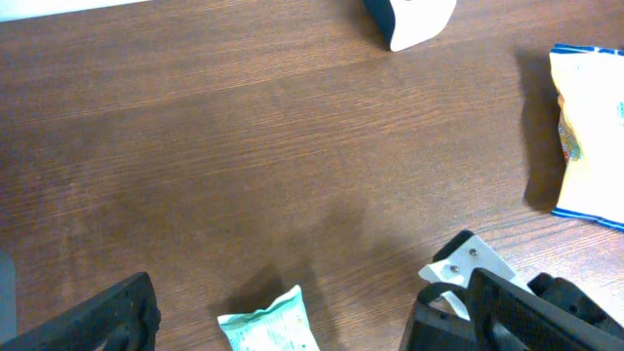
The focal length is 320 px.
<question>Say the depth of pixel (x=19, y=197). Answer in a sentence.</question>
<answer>The camera is separated from pixel (x=19, y=197) by 33.0 cm.</answer>
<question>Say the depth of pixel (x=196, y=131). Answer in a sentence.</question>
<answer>The camera is separated from pixel (x=196, y=131) by 36.6 cm.</answer>
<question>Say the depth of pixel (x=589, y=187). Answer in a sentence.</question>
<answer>The camera is separated from pixel (x=589, y=187) by 36.8 cm.</answer>
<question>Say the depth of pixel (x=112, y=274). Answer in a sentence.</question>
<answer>The camera is separated from pixel (x=112, y=274) by 31.7 cm.</answer>
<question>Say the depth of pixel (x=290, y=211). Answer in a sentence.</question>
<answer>The camera is separated from pixel (x=290, y=211) by 35.0 cm.</answer>
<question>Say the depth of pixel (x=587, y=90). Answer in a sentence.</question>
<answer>The camera is separated from pixel (x=587, y=90) by 39.3 cm.</answer>
